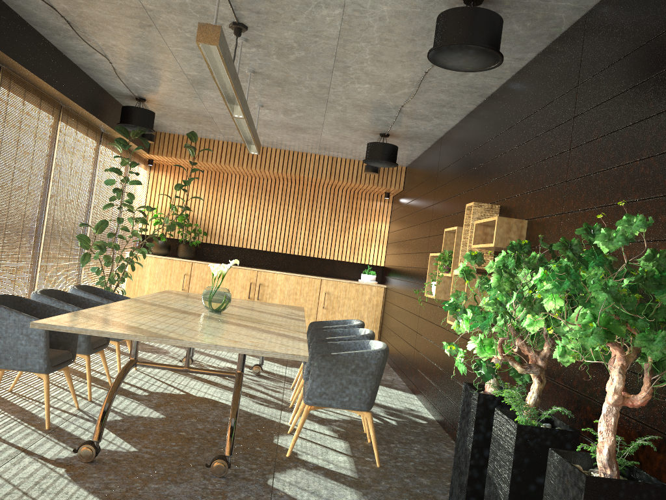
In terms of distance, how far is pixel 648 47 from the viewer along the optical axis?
3.13 metres

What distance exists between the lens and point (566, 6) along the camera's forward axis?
392cm

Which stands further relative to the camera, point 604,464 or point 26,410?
point 26,410

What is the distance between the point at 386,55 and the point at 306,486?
12.1ft

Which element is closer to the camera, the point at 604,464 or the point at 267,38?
the point at 604,464

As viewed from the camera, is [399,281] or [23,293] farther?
[399,281]

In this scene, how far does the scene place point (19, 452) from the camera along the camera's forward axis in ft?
12.9

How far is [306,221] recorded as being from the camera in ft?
38.7

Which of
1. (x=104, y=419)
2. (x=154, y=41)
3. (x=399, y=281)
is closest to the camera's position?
(x=104, y=419)

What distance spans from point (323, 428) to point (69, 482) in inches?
97.1

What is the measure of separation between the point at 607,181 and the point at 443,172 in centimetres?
426

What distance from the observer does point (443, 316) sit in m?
6.62

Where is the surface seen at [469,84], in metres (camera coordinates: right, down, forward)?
(1.35, -1.64, 5.71)

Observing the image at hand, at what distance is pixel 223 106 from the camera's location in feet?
25.9

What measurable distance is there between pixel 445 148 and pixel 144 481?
219 inches

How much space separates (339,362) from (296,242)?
7130 mm

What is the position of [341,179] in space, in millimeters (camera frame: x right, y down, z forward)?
(160, -1287, 10522)

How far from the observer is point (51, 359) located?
461 cm

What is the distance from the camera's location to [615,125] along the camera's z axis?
3.36m

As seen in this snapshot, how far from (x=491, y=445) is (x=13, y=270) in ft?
18.5

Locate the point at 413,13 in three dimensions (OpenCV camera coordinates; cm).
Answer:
(61, -177, 432)

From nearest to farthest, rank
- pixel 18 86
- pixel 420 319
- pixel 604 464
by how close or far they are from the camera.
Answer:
pixel 604 464 → pixel 18 86 → pixel 420 319

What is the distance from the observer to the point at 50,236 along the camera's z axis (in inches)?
288
